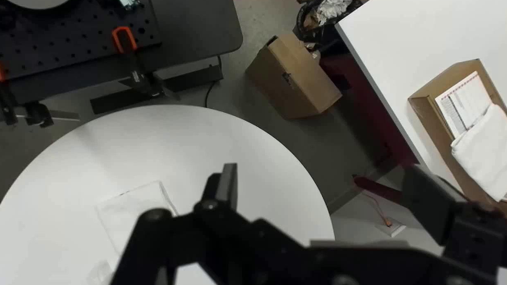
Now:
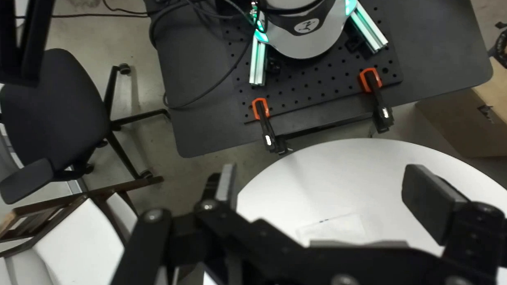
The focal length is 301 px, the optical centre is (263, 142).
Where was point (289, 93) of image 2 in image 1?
[30, 51]
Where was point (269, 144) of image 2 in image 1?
[1, 114]
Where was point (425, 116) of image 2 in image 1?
[253, 82]
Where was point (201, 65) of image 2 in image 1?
out of view
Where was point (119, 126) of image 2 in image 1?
out of view
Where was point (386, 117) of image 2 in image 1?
[143, 80]
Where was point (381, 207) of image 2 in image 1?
[181, 172]
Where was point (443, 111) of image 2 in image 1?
[262, 78]
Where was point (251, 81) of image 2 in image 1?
out of view
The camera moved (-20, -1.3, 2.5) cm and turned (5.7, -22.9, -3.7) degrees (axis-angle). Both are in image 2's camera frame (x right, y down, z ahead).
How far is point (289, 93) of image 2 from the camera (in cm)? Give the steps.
Same point in image 1: (30, 51)
Lens distortion: small
With the camera's turn undone = (30, 51) rotated by (-5.7, 22.9, 3.7) degrees = (190, 88)
Parallax in x = 190 − 289 = -99 px
Pixels from centre = 190 − 263 = -73 px
Depth = (focal length × move right − pixels from centre × move ahead) / parallax = (301 × (-20) − (-73) × 2.5) / (-99) = (-6020 − (-182.5)) / (-99) = -5837.5 / (-99) = 59.0 cm
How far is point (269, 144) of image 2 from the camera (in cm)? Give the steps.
Same point in image 1: (1, 114)
Lens distortion: small
With the camera's turn undone = (1, 114) rotated by (-5.7, 22.9, 3.7) degrees = (166, 137)
Parallax in x = 166 − 269 = -103 px
Pixels from centre = 166 − 263 = -97 px
Depth = (focal length × move right − pixels from centre × move ahead) / parallax = (301 × (-20) − (-97) × 2.5) / (-103) = (-6020 − (-242.5)) / (-103) = -5777.5 / (-103) = 56.1 cm
